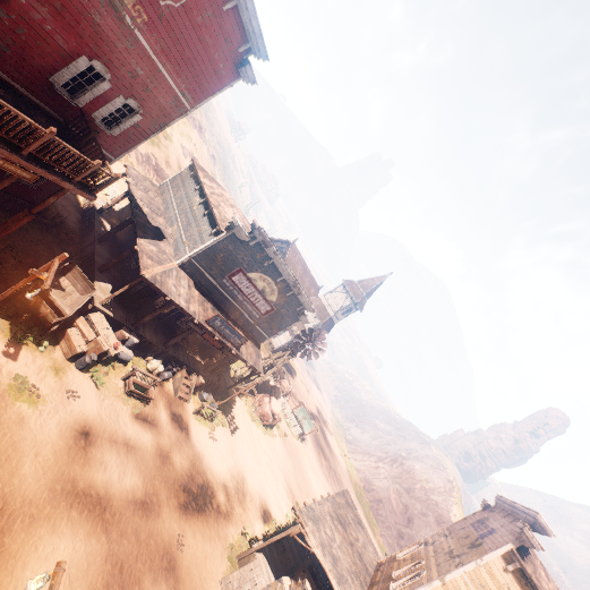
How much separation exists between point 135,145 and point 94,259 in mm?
6115

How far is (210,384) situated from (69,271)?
12.0 metres

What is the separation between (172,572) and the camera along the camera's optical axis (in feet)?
44.6

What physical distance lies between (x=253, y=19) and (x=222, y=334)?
14715mm

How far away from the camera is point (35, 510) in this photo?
9959 millimetres

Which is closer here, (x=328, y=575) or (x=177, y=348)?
(x=328, y=575)

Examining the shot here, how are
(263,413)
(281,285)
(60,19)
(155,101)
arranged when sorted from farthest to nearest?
1. (263,413)
2. (281,285)
3. (155,101)
4. (60,19)

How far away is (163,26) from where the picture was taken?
36.6ft

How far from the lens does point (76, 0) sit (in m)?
9.20

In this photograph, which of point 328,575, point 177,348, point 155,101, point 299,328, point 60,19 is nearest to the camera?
point 60,19

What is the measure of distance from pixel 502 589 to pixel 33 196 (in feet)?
80.5

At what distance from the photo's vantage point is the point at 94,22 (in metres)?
9.92

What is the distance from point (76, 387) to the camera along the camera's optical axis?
44.5 ft

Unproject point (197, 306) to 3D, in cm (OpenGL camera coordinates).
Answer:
(-517, -54, -1881)

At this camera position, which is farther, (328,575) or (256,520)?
(256,520)

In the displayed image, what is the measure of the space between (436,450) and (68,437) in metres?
81.3

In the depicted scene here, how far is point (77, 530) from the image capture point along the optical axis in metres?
10.8

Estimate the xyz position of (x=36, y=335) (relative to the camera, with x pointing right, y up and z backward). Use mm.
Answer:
(-9551, -1476, -12906)

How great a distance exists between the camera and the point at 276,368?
3040 cm

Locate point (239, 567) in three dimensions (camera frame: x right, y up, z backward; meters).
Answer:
(-2.68, -12.71, -17.60)

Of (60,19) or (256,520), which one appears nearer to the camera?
(60,19)

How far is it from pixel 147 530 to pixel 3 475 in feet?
19.3

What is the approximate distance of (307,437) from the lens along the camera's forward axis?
43.5 meters
